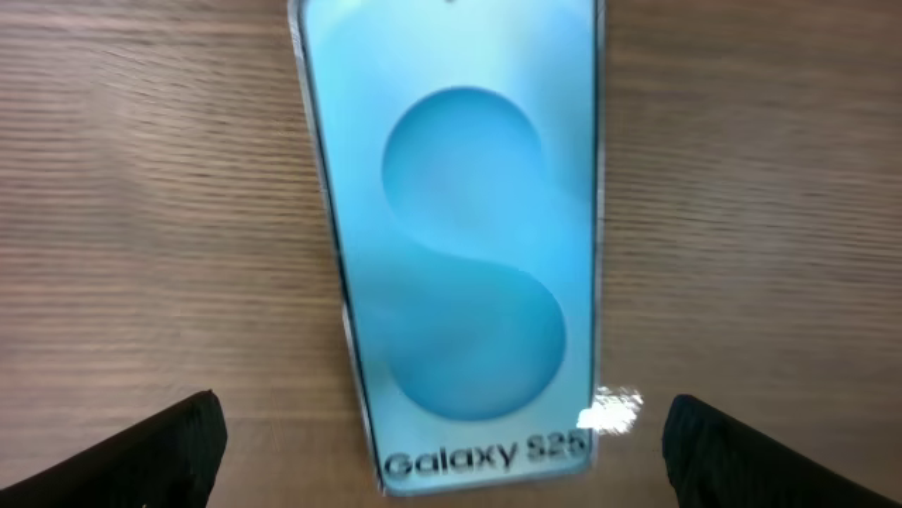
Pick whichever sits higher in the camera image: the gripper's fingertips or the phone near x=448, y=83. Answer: The phone near x=448, y=83
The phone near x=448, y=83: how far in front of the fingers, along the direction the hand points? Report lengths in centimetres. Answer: 4.4 centimetres
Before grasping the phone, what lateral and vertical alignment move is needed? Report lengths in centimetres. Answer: Right by 0.0 centimetres and up by 6.1 centimetres
